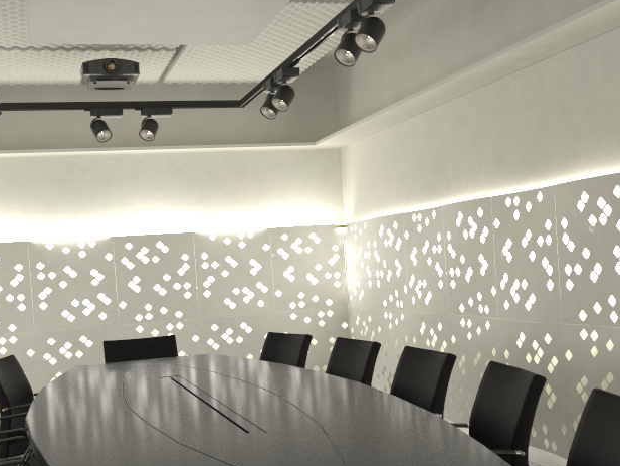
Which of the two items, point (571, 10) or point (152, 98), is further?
point (152, 98)

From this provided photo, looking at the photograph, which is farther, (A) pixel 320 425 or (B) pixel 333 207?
(B) pixel 333 207

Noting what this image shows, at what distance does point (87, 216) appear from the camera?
21.7 ft

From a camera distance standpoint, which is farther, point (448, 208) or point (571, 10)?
point (448, 208)

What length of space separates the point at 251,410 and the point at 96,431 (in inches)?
19.8

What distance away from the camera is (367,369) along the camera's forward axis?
388 cm

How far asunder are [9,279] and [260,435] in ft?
14.3

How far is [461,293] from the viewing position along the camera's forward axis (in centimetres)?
518

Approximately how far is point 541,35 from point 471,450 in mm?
2341

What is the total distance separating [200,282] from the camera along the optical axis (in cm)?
669

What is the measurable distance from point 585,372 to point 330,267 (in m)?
3.19

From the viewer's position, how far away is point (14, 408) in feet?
13.2

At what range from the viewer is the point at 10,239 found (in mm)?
6441

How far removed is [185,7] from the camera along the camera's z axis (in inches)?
140

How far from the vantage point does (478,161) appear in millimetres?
5042

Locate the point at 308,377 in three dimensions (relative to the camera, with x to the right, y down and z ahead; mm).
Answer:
(-4, 588, 3589)

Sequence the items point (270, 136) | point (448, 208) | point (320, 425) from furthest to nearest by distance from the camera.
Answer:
1. point (270, 136)
2. point (448, 208)
3. point (320, 425)

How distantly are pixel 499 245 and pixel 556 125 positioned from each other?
730 millimetres

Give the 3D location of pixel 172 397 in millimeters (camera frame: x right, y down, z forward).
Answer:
(-514, 611, 3287)

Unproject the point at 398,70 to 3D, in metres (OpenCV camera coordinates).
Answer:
(0.59, -1.08, 6.05)

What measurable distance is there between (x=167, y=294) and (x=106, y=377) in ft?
8.47

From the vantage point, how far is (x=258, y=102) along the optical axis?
7049mm

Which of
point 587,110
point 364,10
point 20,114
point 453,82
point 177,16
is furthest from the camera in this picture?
point 20,114
